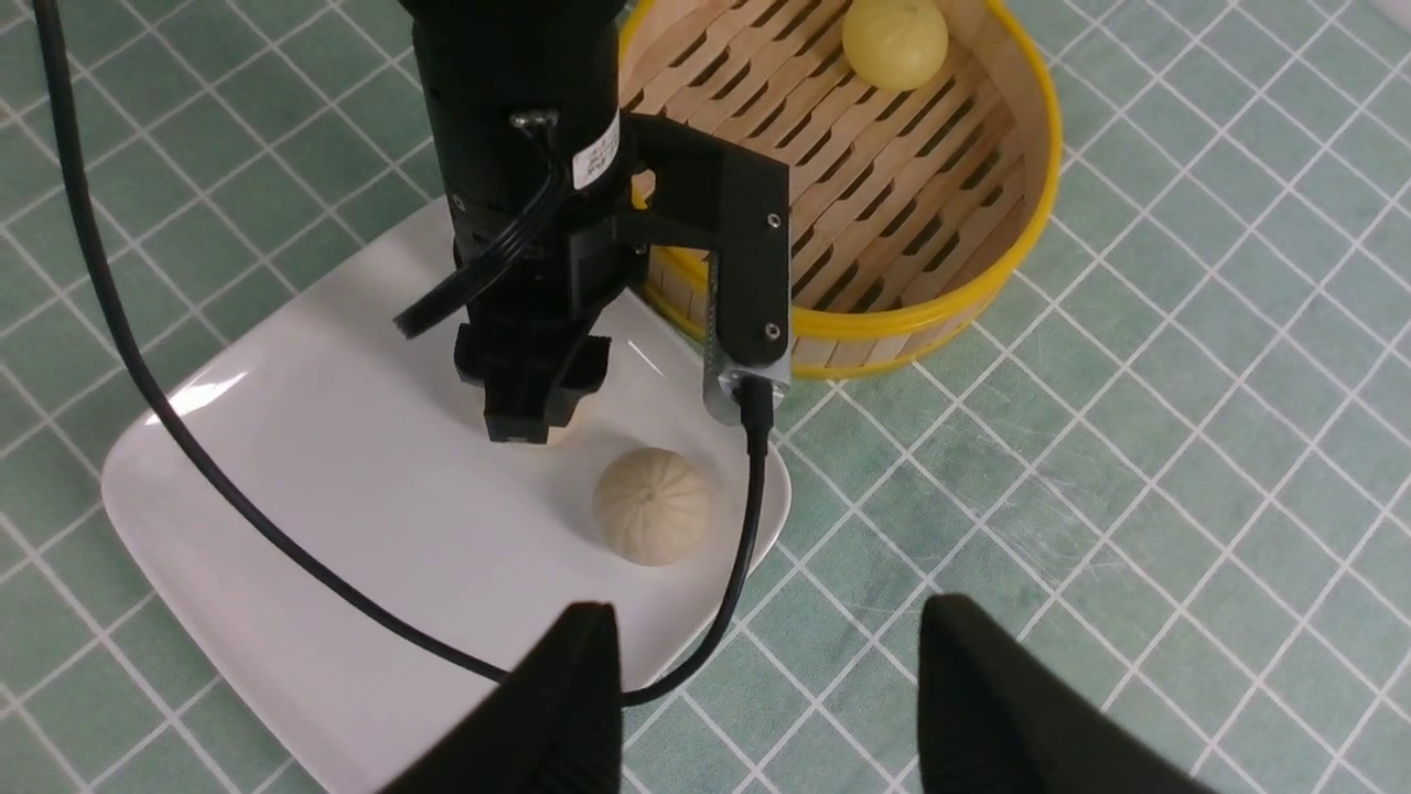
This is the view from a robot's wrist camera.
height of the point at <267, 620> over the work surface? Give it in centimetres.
0.0 centimetres.
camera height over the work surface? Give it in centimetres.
46.8 centimetres.
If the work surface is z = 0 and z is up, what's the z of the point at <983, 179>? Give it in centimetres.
3.2 centimetres.
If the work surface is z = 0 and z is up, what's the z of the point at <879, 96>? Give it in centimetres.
2.9 centimetres.
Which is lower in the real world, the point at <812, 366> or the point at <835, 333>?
The point at <812, 366>.
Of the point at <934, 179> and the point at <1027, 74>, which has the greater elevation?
The point at <1027, 74>.
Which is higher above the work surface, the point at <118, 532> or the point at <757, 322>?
The point at <757, 322>.
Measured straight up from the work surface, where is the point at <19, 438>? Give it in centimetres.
0.0 centimetres.
